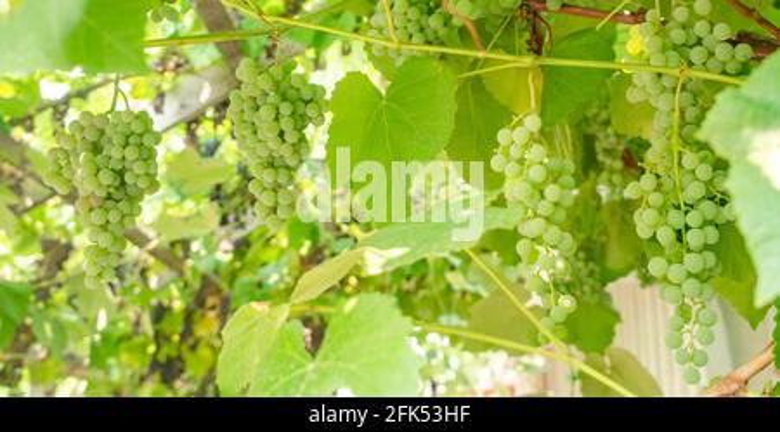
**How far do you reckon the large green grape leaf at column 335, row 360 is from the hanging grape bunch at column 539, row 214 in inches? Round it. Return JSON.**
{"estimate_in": 7}

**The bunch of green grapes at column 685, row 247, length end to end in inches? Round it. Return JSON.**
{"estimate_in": 7}

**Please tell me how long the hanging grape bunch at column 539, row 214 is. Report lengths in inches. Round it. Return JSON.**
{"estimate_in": 6}

